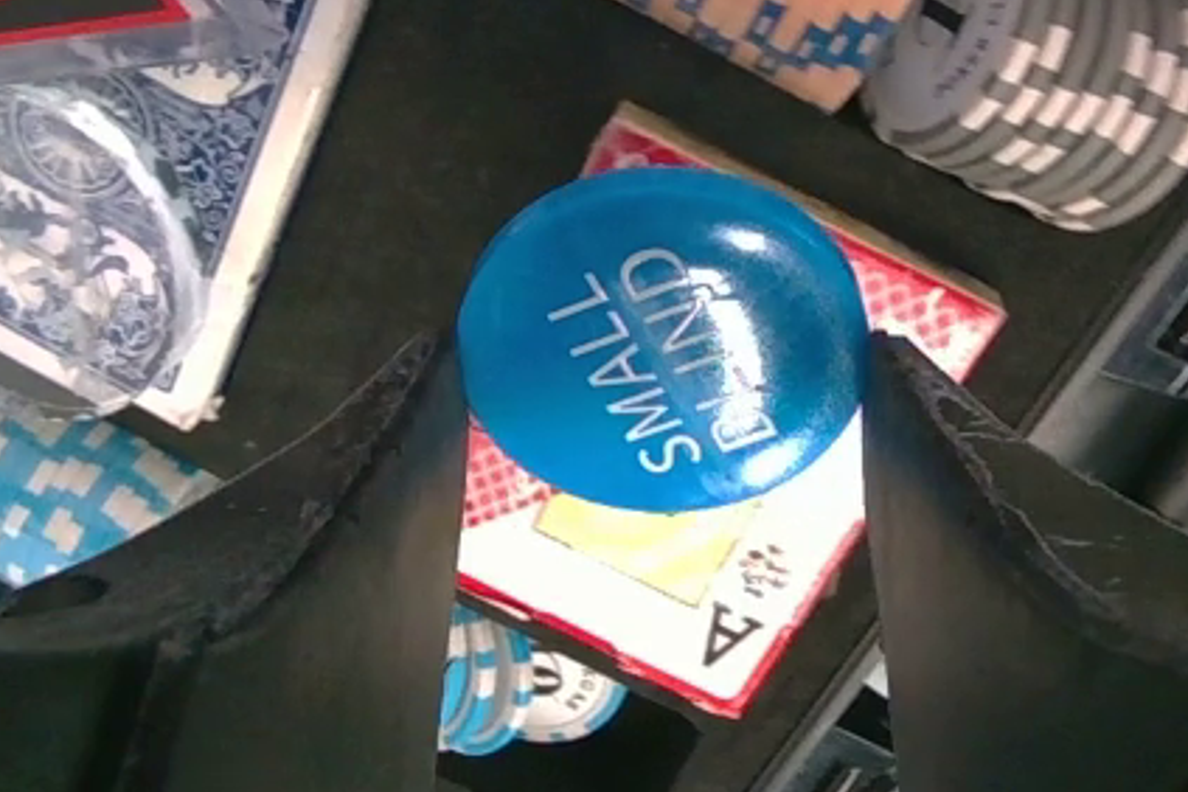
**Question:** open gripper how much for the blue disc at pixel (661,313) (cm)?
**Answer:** 4.6 cm

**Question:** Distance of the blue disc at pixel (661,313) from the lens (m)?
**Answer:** 0.134 m

